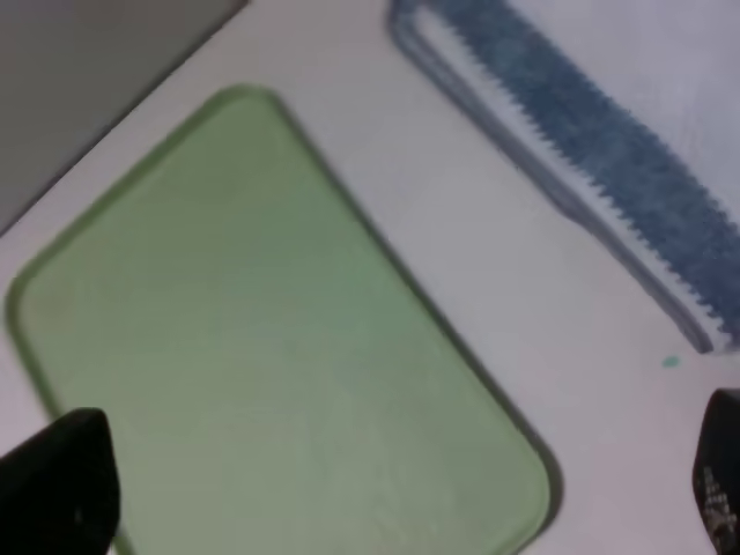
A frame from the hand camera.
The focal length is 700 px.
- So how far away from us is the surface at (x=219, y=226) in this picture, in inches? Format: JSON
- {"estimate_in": 20.6}
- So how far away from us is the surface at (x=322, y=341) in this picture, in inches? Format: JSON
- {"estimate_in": 18.7}
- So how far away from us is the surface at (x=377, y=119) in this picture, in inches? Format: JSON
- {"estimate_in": 19.8}
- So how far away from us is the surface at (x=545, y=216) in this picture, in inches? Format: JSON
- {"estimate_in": 17.6}
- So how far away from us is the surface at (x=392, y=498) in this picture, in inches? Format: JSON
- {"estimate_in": 17.2}
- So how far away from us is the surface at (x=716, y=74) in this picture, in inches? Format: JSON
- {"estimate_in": 16.7}
